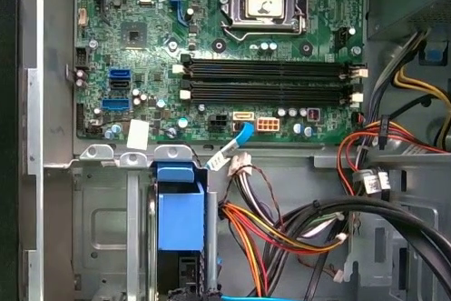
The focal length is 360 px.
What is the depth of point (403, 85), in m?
0.278
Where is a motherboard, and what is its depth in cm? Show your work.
Location: (201, 42)
Edge pixels: (75, 45), (362, 45)
Apparent size = 362 - 75 = 287 px
Actual size: about 24.9 cm
Depth = focal length * actual size / apparent size = 360 * 24.9 / 287 = 31.2 cm
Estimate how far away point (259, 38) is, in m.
0.308
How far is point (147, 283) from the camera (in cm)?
17.3
